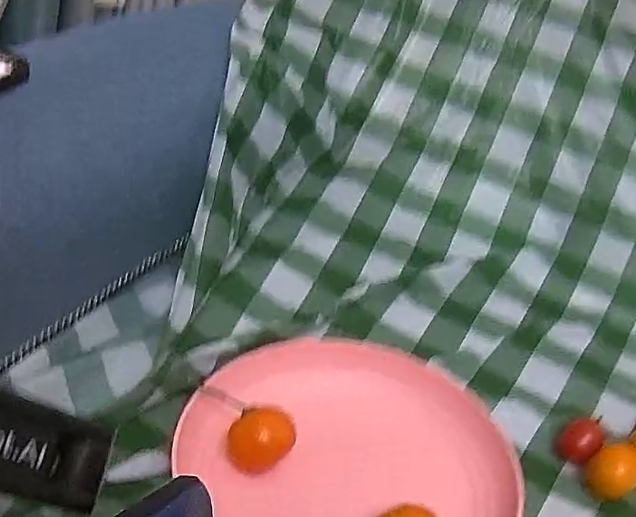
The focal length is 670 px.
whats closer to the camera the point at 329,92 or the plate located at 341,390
the plate located at 341,390
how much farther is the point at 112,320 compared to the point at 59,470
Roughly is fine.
32cm
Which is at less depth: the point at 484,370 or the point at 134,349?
the point at 134,349
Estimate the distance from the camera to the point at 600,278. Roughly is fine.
57cm
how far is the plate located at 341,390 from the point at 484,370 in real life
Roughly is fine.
12cm
